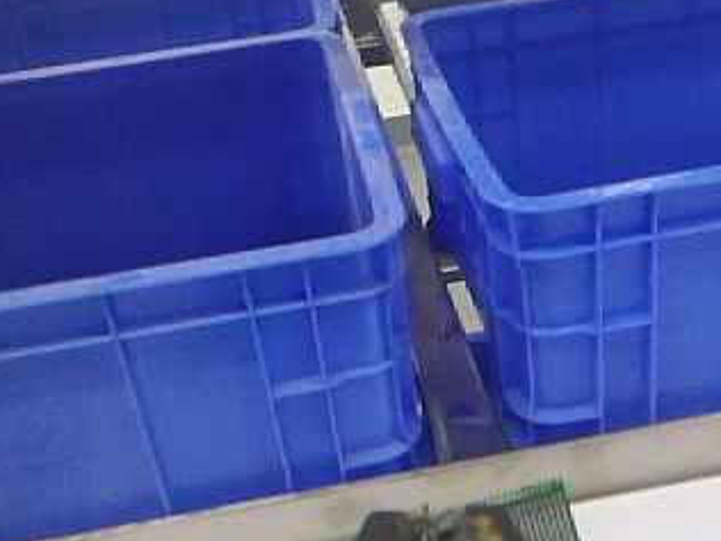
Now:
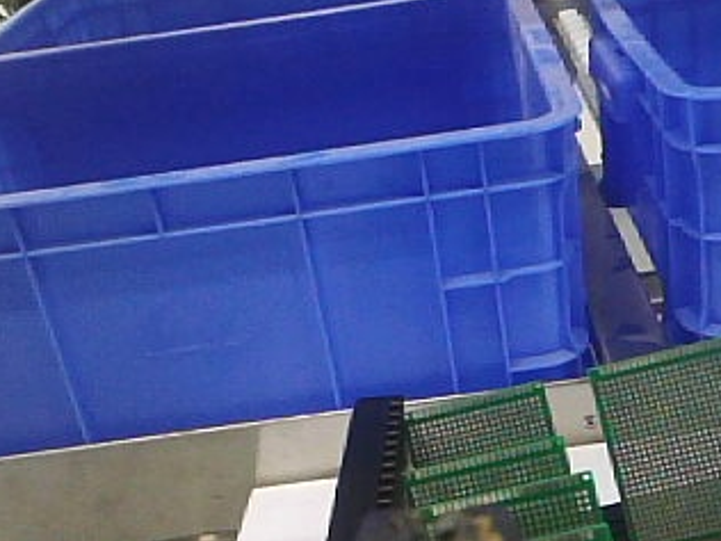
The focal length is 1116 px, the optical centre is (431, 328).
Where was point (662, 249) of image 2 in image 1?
[490, 325]
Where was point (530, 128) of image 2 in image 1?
[355, 244]
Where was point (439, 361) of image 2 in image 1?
[271, 461]
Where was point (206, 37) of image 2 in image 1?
[5, 87]
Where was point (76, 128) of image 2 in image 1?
out of view
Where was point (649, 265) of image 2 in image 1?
[478, 323]
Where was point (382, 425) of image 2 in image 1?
out of view
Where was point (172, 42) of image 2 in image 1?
out of view
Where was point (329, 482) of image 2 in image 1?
out of view
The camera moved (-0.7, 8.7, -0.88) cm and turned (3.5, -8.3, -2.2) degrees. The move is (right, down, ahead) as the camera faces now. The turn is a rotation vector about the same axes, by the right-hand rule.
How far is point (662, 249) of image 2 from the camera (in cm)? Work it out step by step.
In image 1: (490, 325)
Lens distortion: small
Without the rotation = (490, 325) rotated by (-3.5, 8.3, 2.2) degrees = (654, 399)
Parallax in y = 399 - 249 = 150 px
Pixels from centre = 399 - 328 = 71 px
Depth = (focal length * move down - pixels from centre * move ahead) / parallax = (1116 * 8.7 - 71 * (-0.88)) / 150 = (9709.2 - (-62.48)) / 150 = 9771.68 / 150 = 65.1 cm
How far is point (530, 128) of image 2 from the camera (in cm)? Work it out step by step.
In image 1: (355, 244)
Lens distortion: small
Without the rotation = (355, 244) rotated by (-3.5, 8.3, 2.2) degrees = (519, 313)
Parallax in y = 313 - 128 = 185 px
Pixels from centre = 313 - 328 = -15 px
Depth = (focal length * move down - pixels from centre * move ahead) / parallax = (1116 * 8.7 - (-15) * (-0.88)) / 185 = (9709.2 - 13.2) / 185 = 9696 / 185 = 52.4 cm
